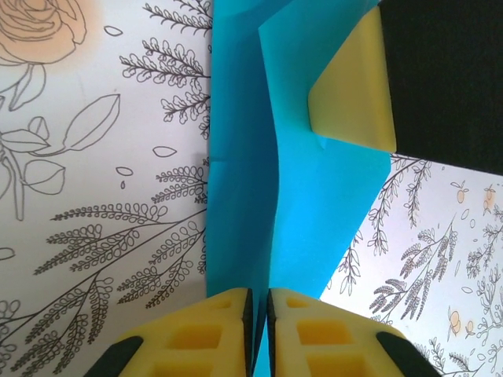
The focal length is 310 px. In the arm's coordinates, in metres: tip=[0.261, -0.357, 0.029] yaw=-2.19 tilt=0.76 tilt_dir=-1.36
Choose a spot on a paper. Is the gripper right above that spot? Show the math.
Paper: pixel (306, 204)
Going straight down, the gripper lands at: (260, 300)
Offset right in the picture ~ 0.027 m
Offset up in the picture ~ 0.030 m
Picture right, in the arm's axes = (cos(yaw), sin(yaw)) = (cos(-2.19), sin(-2.19)) = (-0.580, -0.814)
Picture up, in the arm's axes = (-sin(yaw), cos(yaw)) = (0.814, -0.580)
Move = offset right * picture right + offset up * picture up = 0.027 * (-0.580, -0.814) + 0.030 * (0.814, -0.580) = (0.009, -0.039) m
New position = tip + move = (0.261, -0.357) + (0.009, -0.039) = (0.270, -0.396) m
Distance to move = sqrt(0.009**2 + (-0.039)**2) = 0.040 m
Lined up (within 0.02 m)? 0.040 >= 0.02, so no
